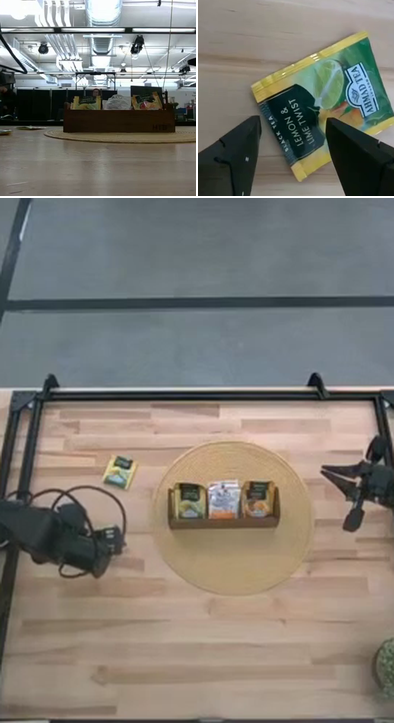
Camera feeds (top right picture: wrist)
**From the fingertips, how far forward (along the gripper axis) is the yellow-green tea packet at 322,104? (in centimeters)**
1 centimeter

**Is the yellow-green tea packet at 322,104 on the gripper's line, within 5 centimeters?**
Yes

